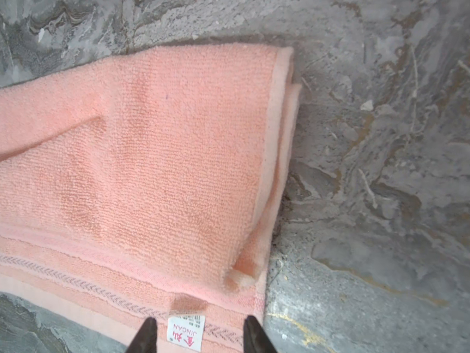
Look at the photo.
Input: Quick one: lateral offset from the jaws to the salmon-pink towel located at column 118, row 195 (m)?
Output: 0.056 to the left
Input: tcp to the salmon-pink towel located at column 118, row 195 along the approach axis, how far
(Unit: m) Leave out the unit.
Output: 0.086
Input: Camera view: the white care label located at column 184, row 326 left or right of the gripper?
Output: left
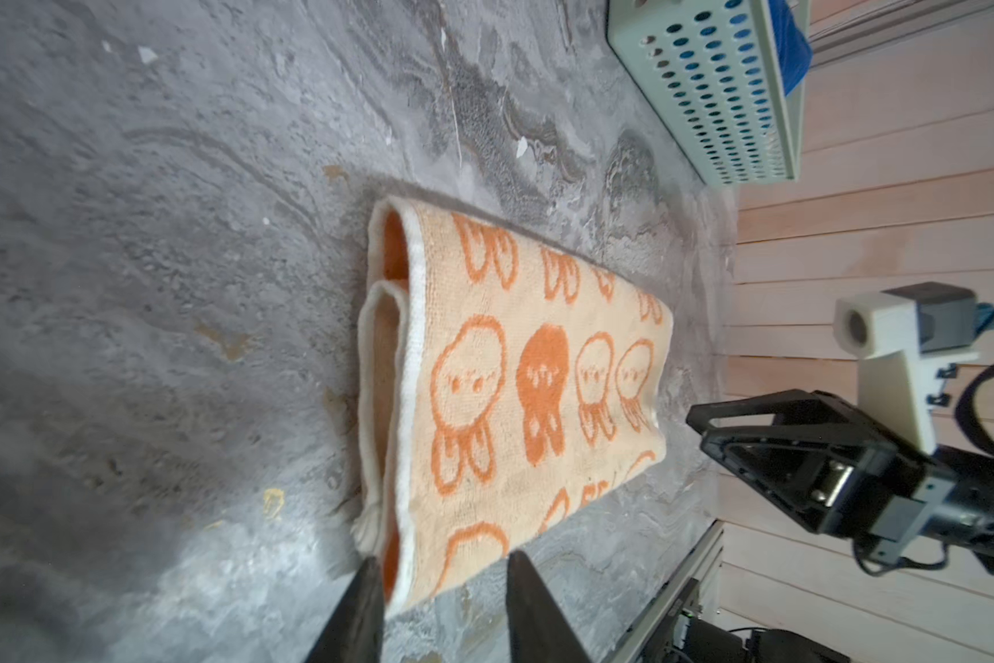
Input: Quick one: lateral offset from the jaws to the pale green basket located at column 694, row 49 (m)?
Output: 0.170 to the right
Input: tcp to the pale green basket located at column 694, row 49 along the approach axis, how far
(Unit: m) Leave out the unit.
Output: 0.250
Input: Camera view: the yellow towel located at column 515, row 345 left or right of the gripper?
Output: right
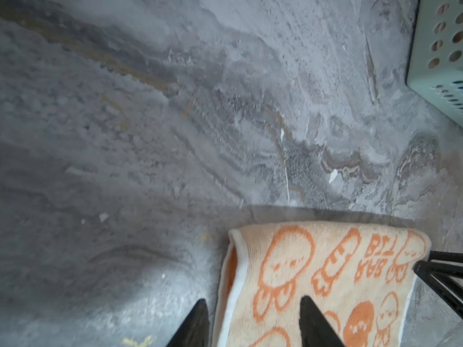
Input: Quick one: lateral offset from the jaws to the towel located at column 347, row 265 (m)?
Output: 0.084 to the right
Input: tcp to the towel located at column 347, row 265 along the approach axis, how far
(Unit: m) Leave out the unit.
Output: 0.074
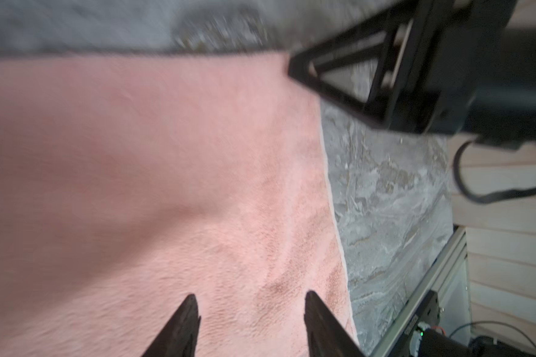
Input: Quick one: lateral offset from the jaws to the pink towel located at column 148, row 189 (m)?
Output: 0.064 to the left
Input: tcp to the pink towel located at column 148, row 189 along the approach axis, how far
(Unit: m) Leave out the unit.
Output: 0.056
